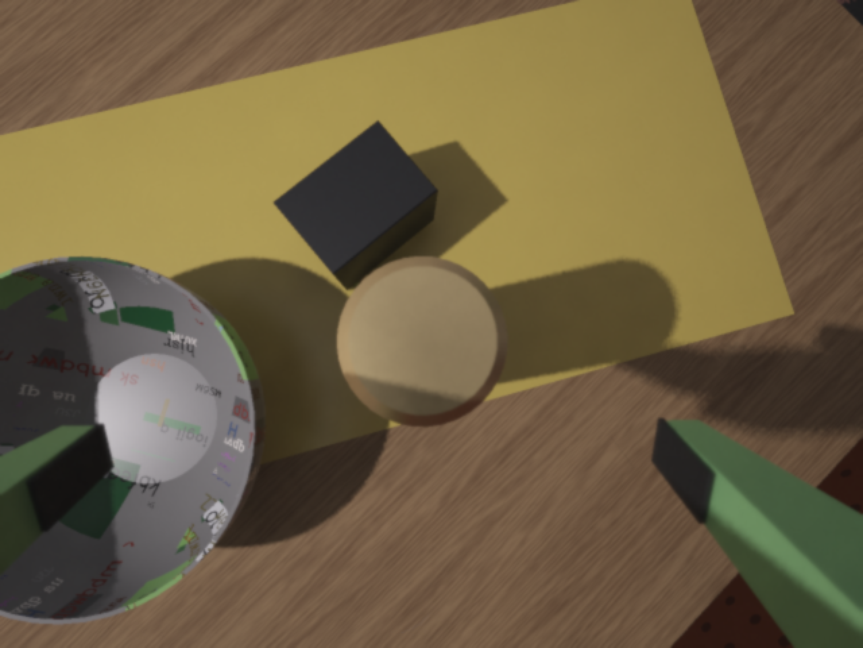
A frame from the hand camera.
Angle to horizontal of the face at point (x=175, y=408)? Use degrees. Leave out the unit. 0
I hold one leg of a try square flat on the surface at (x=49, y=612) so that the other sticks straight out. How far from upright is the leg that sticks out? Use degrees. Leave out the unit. 88
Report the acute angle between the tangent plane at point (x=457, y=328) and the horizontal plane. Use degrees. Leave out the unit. 0
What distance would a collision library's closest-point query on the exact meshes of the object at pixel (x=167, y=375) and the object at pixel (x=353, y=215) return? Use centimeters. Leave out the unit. 5.1
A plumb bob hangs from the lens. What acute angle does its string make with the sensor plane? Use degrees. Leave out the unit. 85
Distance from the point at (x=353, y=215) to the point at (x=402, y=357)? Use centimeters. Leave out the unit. 11.1
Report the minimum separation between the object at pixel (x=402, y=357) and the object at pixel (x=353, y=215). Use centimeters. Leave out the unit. 2.7
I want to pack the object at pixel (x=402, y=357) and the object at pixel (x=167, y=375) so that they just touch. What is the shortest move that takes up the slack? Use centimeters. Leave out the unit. 4.8
